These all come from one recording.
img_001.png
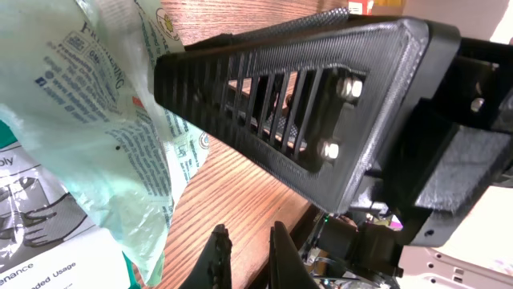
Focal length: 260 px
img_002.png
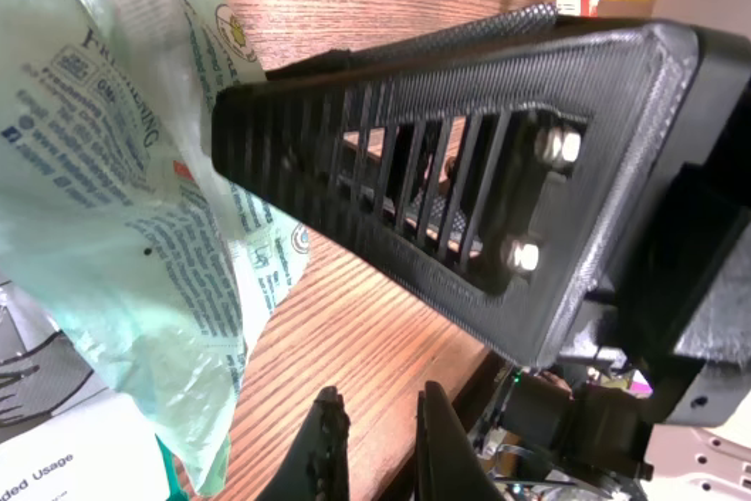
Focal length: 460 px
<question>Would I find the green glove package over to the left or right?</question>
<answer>left</answer>
